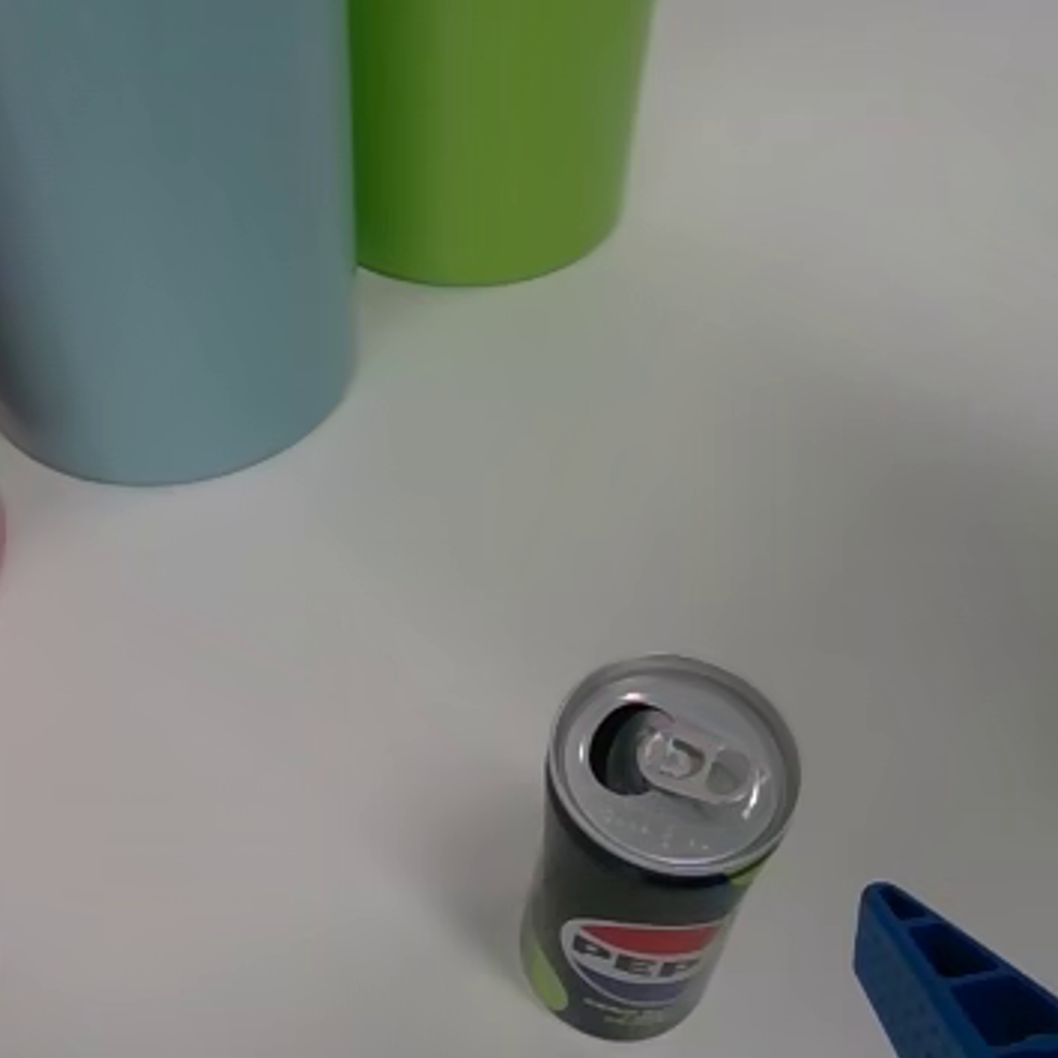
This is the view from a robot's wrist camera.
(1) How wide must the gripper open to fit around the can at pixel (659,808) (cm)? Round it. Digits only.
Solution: 4
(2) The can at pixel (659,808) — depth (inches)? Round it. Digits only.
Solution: 9
